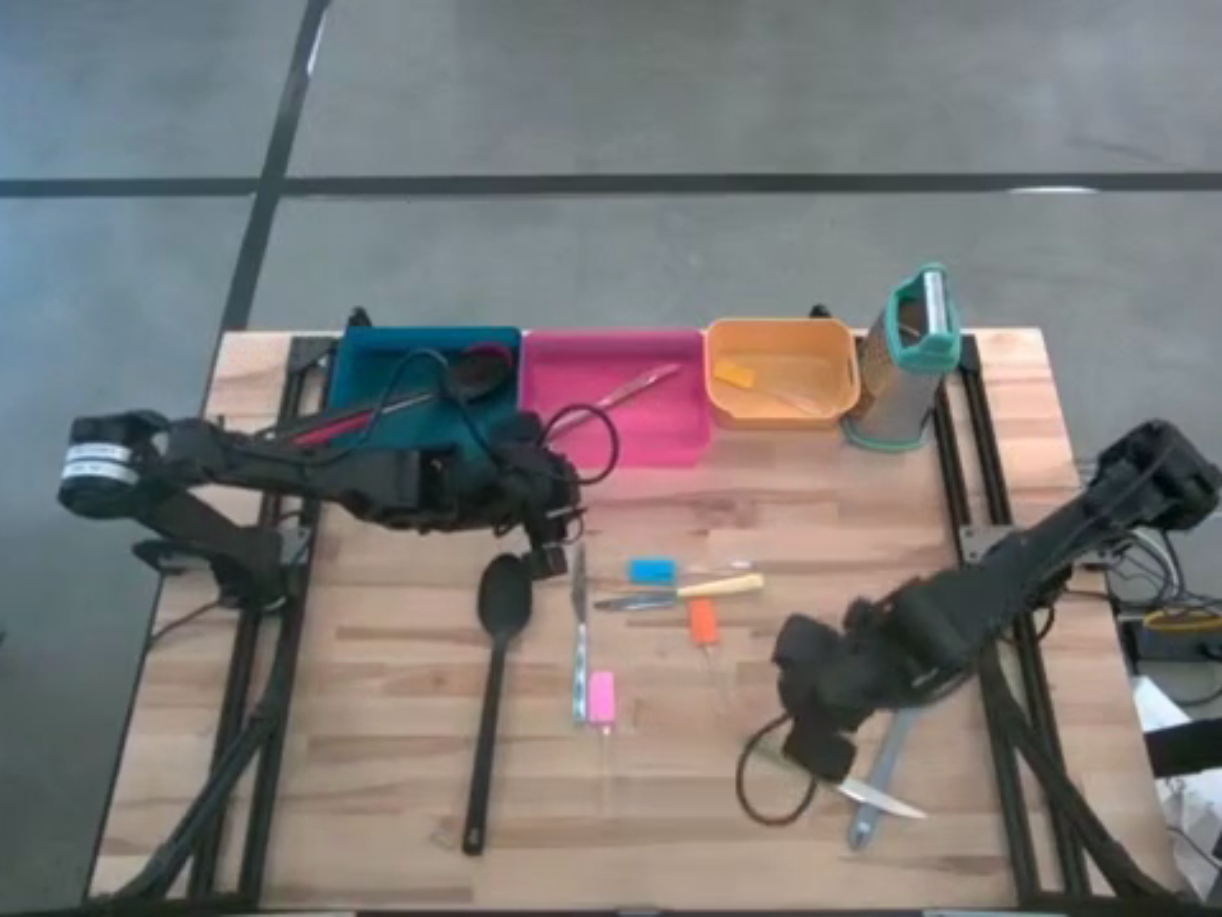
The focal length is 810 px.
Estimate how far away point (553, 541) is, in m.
0.875
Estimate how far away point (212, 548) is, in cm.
83.5
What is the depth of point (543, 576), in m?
0.877
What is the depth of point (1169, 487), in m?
0.668
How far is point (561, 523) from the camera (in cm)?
89.9
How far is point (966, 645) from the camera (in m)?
0.619
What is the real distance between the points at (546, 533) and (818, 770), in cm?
36.2
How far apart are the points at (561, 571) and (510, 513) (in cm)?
8.7
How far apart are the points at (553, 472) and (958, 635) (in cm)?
41.0
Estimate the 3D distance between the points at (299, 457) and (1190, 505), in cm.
73.8
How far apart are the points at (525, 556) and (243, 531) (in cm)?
31.1
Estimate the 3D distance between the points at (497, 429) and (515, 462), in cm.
15.9
